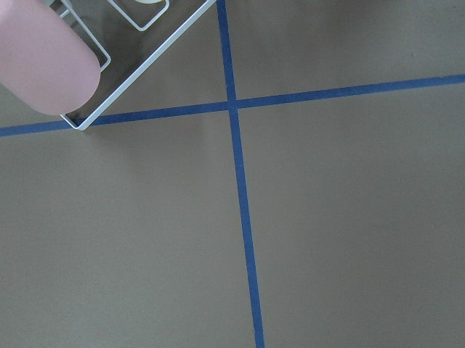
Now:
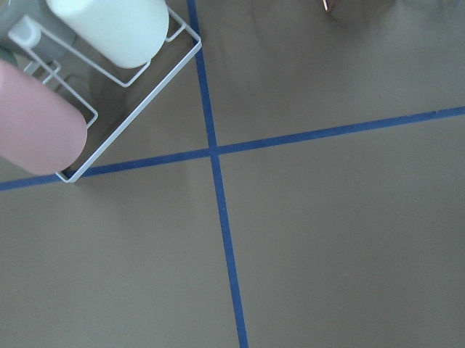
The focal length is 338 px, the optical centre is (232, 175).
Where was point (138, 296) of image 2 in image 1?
[147, 253]
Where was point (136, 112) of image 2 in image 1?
[152, 58]
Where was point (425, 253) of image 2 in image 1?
[448, 222]
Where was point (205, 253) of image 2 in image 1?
[219, 211]
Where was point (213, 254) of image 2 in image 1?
[226, 212]
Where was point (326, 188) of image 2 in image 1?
[349, 150]
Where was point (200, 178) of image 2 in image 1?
[216, 133]
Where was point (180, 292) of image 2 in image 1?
[191, 250]
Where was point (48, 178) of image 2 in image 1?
[56, 125]
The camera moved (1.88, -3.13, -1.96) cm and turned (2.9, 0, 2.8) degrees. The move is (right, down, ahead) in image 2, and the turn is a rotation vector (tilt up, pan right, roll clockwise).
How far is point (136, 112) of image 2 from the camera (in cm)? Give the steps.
Same point in image 1: (152, 58)
Lens distortion: small
Corrected for the turn = (152, 58) rotated by (-2.9, 0, -2.8) degrees = (148, 81)
Parallax in y = 81 - 112 = -31 px
Pixels from centre = 81 - 175 = -94 px
Depth = (focal length · move down - pixels from centre · move ahead) / parallax = (338 · (-3.13) - (-94) · (-1.96)) / (-31) = (-1057.94 - 184.24) / (-31) = -1242.18 / (-31) = 40.1 cm
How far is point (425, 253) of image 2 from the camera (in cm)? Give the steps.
Same point in image 1: (448, 222)
Lens distortion: small
Corrected for the turn = (448, 222) rotated by (-2.9, 0, -2.8) degrees = (452, 229)
Parallax in x = 452 - 425 = 27 px
Pixels from centre = 452 - 232 = 220 px
Depth = (focal length · move right - pixels from centre · move ahead) / parallax = (338 · 1.88 - 220 · (-1.96)) / 27 = (635.44 - (-431.2)) / 27 = 1066.64 / 27 = 39.5 cm
